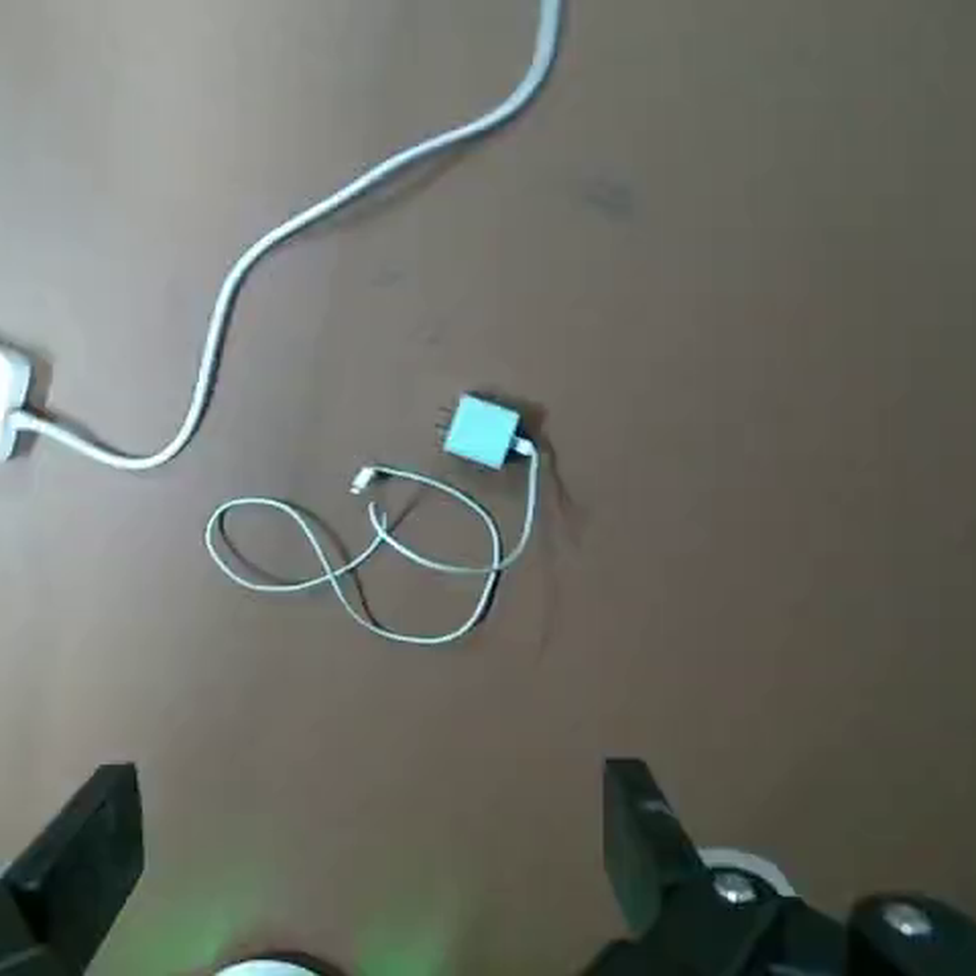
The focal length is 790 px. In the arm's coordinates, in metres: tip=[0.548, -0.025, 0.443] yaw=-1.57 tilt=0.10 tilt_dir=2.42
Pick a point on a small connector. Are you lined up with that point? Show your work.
Small connector: pixel (484, 438)
Where the gripper would land: (451, 451)
Error right in the picture ≈ 0.025 m
Error up in the picture ≈ 0.013 m
Picture right, in the arm's axes = (cos(yaw), sin(yaw)) = (cos(-1.57), sin(-1.57)) = (0.001, -1.000)
Picture up, in the arm's axes = (-sin(yaw), cos(yaw)) = (1.000, 0.001)
Move = error right × picture right + error up × picture up = 0.025 × (0.001, -1.000) + 0.013 × (1.000, 0.001) = (0.013, -0.025) m
New position = tip + move = (0.548, -0.025) + (0.013, -0.025) = (0.561, -0.050) m
Length of the move = √(0.013² + (-0.025)²) = 0.028 m
Lined up (within 0.02 m)? 0.028 ≥ 0.02, so no
